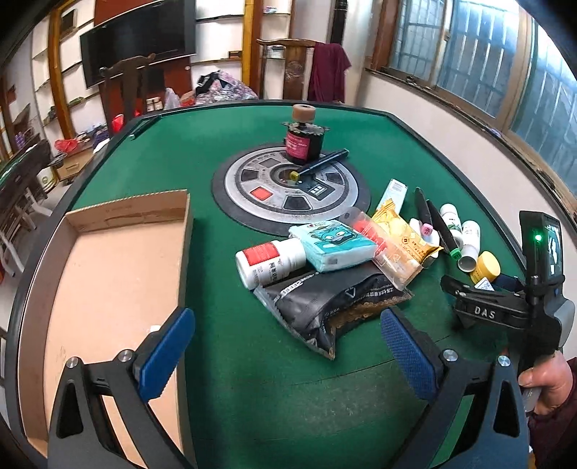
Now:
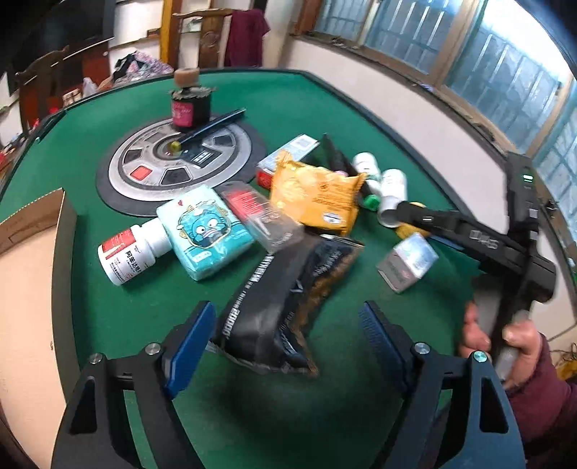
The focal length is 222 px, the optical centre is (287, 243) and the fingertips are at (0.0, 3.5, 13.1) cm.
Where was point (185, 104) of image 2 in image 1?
[302, 138]
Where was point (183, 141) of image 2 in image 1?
[301, 172]
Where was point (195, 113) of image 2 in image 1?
[310, 148]
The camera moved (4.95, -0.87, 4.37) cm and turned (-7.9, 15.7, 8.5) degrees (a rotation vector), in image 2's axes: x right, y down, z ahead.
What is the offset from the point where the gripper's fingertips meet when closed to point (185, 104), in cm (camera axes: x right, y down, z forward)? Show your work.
In image 1: (302, 138)
Lens distortion: too large to triangulate
Estimated depth ~ 22.2 cm
Right of the camera ~ -13.1 cm
Down from the camera ~ -17.7 cm
From the fingertips = (right, down, depth) - fingertips = (-13.1, -17.7, 22.2) - (0.0, 3.5, 13.1) = (-13.1, -21.2, 9.1) cm
Is that point where the fingertips would close? no
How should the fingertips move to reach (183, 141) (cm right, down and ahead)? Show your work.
In image 1: (301, 172)
Lens distortion: too large to triangulate
Estimated depth ~ 22.3 cm
Right of the camera ~ -12.4 cm
Down from the camera ~ -12.0 cm
From the fingertips = (right, down, depth) - fingertips = (-12.4, -12.0, 22.3) - (0.0, 3.5, 13.1) = (-12.4, -15.5, 9.2) cm
Is that point where the fingertips would close? no
